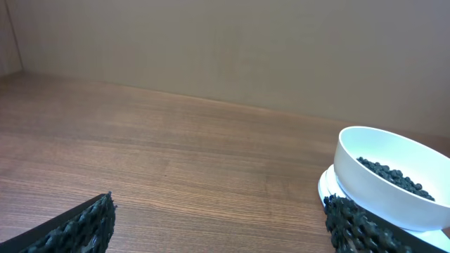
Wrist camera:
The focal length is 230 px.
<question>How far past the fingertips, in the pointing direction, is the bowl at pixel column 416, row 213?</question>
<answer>Approx. 11 centimeters</answer>
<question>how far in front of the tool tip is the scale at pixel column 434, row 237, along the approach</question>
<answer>Approx. 12 centimeters</answer>
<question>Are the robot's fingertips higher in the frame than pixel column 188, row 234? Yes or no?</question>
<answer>Yes</answer>
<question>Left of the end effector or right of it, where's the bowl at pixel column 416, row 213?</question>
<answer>Right</answer>
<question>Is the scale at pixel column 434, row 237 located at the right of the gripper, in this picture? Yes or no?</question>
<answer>Yes</answer>
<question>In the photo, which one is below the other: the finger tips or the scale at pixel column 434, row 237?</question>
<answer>The scale at pixel column 434, row 237</answer>
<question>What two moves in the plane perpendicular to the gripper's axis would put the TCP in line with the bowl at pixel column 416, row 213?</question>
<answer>Right by 21 centimeters / down by 12 centimeters</answer>
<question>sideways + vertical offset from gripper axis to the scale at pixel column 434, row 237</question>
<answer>Right by 26 centimeters / down by 17 centimeters</answer>
